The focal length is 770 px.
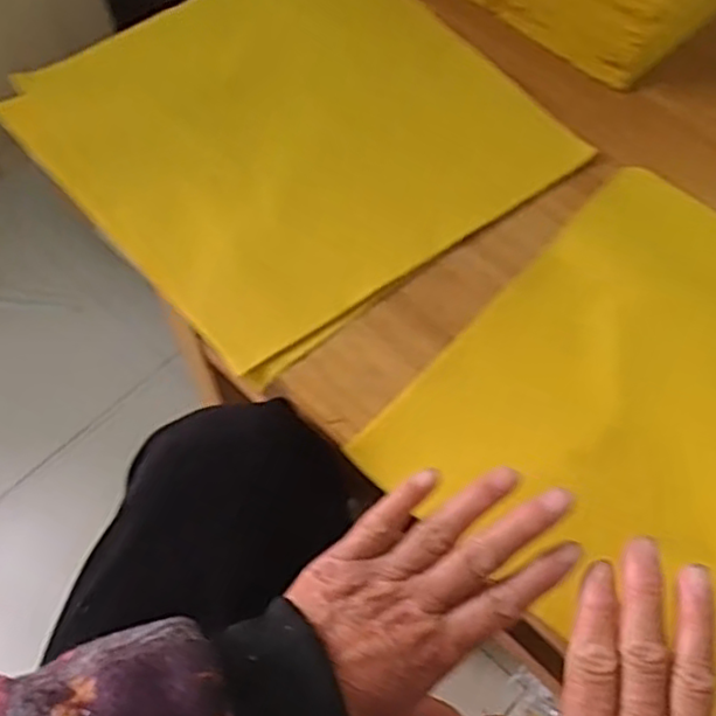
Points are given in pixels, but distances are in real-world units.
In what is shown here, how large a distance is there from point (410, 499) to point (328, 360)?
15.1 cm

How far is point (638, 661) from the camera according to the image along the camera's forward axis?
310mm

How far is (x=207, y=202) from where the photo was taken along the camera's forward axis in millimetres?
534

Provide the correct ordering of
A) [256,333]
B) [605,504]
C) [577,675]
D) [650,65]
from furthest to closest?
1. [650,65]
2. [256,333]
3. [605,504]
4. [577,675]

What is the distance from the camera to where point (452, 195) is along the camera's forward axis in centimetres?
53.5

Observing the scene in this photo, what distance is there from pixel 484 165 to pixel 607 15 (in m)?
0.143

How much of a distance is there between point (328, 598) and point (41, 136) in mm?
409

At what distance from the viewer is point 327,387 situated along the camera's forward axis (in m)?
0.467

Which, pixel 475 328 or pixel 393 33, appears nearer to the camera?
pixel 475 328

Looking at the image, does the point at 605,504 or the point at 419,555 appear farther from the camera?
the point at 605,504

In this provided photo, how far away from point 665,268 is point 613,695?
0.279 metres

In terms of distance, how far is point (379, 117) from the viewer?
0.556 meters

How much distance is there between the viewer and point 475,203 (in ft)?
1.753

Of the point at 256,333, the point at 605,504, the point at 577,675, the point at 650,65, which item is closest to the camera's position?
the point at 577,675

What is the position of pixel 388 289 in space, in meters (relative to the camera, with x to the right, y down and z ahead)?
(0.020, -0.044, 0.504)

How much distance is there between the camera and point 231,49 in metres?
0.596

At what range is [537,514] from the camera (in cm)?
32.9

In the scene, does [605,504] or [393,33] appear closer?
[605,504]

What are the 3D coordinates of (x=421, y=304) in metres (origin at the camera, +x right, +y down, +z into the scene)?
(0.040, -0.034, 0.498)

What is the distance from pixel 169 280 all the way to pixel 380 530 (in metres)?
0.238

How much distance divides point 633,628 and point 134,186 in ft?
1.368

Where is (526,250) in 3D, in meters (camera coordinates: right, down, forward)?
(0.111, -0.070, 0.515)

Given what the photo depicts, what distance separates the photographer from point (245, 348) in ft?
1.551
